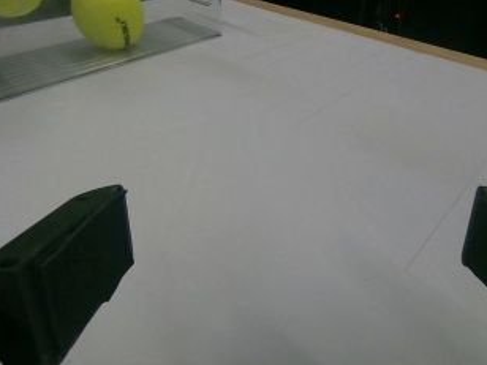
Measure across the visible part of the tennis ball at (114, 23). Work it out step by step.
True size ~ 5.8 cm
Opposite edges: (76, 23), (143, 23)
Size in the image = 143 - 76 = 67 px
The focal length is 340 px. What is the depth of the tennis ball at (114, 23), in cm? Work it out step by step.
Depth = focal length * true size / size in the image = 340 * 5.8 / 67 = 29.4 cm
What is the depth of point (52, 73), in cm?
30.1
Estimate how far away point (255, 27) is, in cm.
42.7
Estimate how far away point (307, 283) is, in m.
0.15
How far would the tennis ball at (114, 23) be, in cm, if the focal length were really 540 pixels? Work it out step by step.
Depth = focal length * true size / size in the image = 540 * 5.8 / 67 = 46.7 cm
